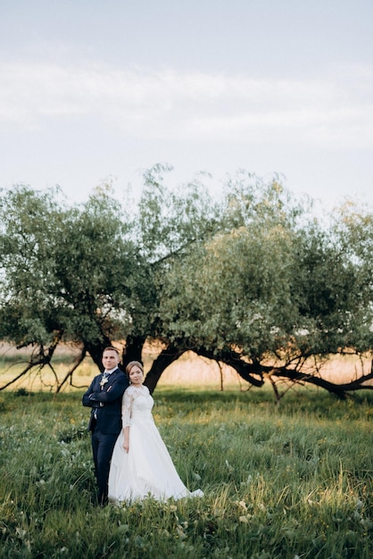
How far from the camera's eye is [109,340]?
19359 millimetres

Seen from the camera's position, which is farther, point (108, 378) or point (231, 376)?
point (231, 376)

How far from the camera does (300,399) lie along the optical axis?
21.4 meters

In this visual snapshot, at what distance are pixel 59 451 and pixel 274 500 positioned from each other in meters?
4.40

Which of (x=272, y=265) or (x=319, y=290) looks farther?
(x=319, y=290)

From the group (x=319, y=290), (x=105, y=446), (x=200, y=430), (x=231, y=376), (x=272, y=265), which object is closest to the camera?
(x=105, y=446)

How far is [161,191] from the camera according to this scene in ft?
65.4

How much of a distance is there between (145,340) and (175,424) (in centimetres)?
762

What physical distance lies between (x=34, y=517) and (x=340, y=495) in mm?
4329

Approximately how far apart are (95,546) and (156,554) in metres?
0.72

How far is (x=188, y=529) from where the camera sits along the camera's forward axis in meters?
6.52

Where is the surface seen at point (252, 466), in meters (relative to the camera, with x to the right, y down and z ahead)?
(1.21, 3.44, 9.41)

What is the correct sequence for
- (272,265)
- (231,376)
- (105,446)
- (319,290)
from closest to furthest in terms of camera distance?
(105,446) < (272,265) < (319,290) < (231,376)

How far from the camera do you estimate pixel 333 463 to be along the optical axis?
381 inches

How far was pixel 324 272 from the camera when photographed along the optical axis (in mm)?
18000

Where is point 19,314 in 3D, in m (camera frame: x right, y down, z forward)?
(-5.87, 1.24, 17.92)

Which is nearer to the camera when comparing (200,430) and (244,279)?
(200,430)

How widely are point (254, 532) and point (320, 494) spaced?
1.77 metres

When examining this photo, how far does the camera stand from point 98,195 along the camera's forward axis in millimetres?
18969

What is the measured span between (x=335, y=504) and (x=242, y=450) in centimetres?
326

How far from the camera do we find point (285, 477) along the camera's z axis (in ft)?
28.6

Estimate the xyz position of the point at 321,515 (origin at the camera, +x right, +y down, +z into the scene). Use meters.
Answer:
(1.82, 3.18, 6.88)

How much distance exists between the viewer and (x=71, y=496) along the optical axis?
24.9 feet
